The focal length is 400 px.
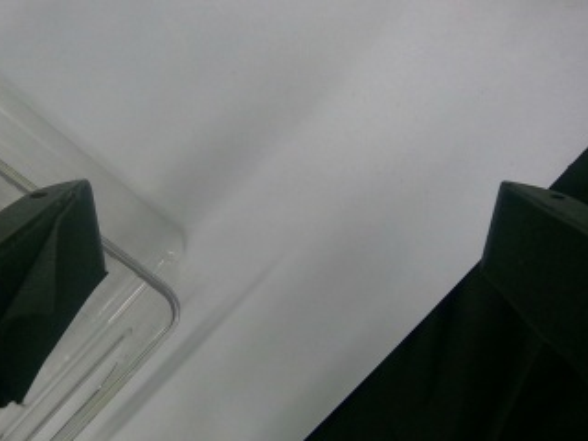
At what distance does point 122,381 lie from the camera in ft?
0.650

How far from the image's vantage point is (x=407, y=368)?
0.239m

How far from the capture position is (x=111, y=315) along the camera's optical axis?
0.189 m

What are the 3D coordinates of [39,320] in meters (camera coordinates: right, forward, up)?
(-0.044, 0.067, -0.017)

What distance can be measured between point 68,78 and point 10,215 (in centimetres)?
11.9

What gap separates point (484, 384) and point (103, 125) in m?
0.268

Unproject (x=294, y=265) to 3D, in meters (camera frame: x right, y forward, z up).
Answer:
(0.000, 0.206, -0.023)

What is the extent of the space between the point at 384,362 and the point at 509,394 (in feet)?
0.328

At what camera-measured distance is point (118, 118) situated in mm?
170

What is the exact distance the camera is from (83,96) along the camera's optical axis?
165 millimetres

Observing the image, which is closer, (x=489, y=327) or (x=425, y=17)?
(x=425, y=17)

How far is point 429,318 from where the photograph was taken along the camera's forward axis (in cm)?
23.5

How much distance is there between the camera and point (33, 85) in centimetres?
15.9

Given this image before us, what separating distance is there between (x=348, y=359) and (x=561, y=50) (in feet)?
0.656

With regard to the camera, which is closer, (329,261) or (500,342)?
(329,261)

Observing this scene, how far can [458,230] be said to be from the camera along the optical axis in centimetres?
22.4

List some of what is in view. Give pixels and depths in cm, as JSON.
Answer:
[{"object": "tray", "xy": [153, 276], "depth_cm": 19.0}]

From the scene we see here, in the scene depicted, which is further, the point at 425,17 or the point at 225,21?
the point at 425,17
